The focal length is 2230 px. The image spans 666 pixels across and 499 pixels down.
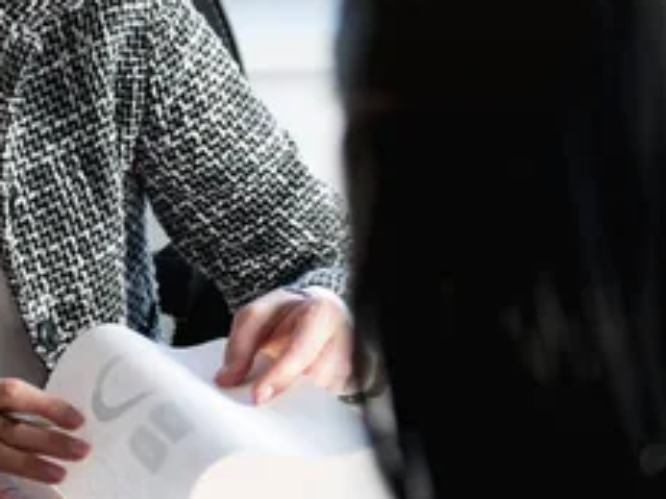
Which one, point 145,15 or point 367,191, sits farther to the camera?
point 145,15

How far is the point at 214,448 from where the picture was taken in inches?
53.2

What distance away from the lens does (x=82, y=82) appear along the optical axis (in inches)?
75.0

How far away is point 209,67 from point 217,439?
672 mm

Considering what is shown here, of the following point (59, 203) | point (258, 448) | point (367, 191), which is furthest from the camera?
point (59, 203)

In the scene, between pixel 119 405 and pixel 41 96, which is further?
pixel 41 96

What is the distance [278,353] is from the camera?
155 cm

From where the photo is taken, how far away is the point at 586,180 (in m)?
0.69

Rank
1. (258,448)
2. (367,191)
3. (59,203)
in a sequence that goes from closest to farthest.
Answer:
(367,191) → (258,448) → (59,203)

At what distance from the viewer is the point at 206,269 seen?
1981mm

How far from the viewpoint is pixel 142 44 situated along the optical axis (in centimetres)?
193

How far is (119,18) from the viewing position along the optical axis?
192cm

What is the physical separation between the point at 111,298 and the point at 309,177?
22 cm

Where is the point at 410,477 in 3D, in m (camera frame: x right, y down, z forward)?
(0.03, 0.08, 0.74)

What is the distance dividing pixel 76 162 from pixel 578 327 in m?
1.24

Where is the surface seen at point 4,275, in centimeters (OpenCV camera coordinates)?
(-28, 2, 188)

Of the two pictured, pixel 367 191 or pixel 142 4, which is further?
pixel 142 4

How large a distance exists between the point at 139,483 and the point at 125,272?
61cm

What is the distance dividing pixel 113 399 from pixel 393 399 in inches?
28.8

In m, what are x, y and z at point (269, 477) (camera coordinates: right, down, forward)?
(-0.04, 0.14, 1.35)

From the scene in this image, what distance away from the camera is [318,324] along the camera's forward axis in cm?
159

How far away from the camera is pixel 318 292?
1713 millimetres

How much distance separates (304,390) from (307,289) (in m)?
0.23
